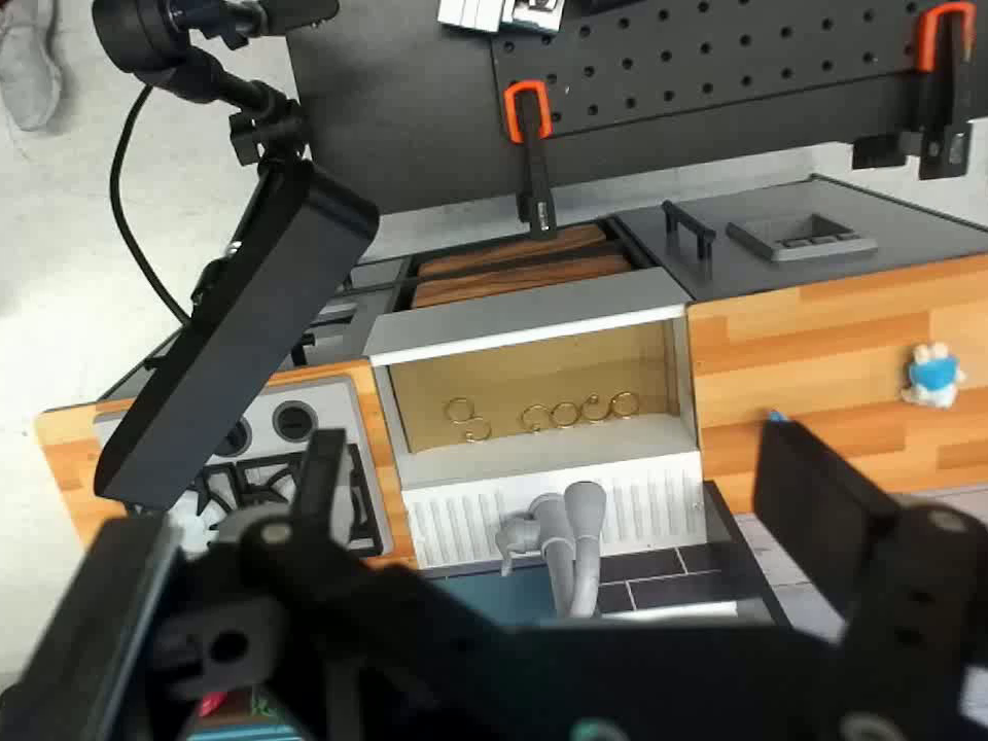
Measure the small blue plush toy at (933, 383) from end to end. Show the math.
Physical size ~ 5.8 cm
Edges: (928, 405), (945, 345)
Size in the image = sqrt((945 - 928)**2 + (405 - 345)**2) = 62 px
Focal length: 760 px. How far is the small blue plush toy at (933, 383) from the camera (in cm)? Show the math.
Depth = focal length * physical size / size in the image = 760 * 5.8 / 62 = 71.1 cm
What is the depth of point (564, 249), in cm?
117.0
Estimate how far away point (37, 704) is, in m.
0.080
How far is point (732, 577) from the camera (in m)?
0.704
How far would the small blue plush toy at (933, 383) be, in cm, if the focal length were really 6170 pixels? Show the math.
Depth = focal length * physical size / size in the image = 6170 * 5.8 / 62 = 577.2 cm
